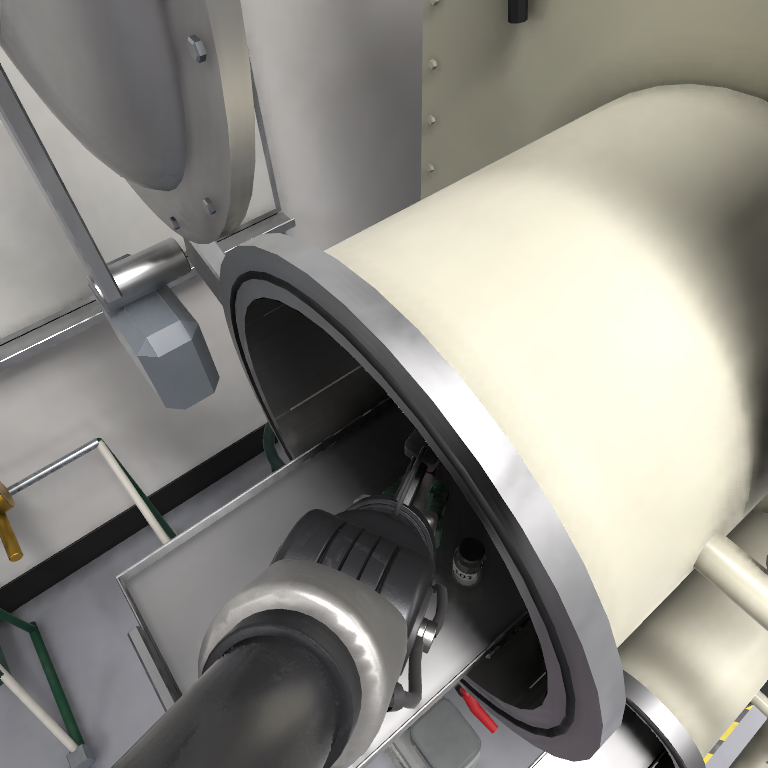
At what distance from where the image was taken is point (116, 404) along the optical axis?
1448mm

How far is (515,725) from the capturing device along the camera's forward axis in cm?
49.3

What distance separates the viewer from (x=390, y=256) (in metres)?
0.399

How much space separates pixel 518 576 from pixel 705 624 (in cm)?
43.2

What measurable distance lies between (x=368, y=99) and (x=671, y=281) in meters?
1.156

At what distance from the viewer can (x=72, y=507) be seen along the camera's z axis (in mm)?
1570

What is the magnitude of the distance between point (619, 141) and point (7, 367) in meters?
1.124

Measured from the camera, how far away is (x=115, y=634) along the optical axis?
161.9 cm

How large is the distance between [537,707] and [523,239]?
0.322 metres

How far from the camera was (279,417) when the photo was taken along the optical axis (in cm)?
64.8

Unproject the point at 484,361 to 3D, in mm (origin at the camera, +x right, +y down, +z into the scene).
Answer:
(57, -13, 341)

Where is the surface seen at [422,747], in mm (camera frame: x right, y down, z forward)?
(70, 661, 1086)

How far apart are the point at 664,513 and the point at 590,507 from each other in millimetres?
65

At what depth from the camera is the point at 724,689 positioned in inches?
23.36

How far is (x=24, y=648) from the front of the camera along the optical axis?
1606mm

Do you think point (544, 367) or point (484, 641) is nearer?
point (544, 367)

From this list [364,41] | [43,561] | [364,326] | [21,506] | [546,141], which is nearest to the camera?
[364,326]

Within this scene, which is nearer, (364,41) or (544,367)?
(544,367)

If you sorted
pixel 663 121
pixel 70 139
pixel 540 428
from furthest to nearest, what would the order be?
pixel 70 139, pixel 663 121, pixel 540 428

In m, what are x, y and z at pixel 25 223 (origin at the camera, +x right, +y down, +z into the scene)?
(-0.626, -0.280, 1.042)

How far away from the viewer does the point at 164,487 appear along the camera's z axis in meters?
1.750

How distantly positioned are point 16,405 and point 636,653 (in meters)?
1.257

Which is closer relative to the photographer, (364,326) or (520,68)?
(364,326)
